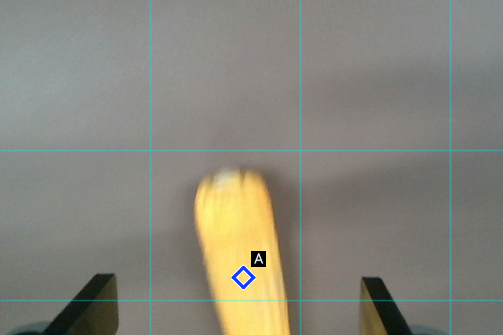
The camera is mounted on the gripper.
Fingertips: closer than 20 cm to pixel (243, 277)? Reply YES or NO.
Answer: YES
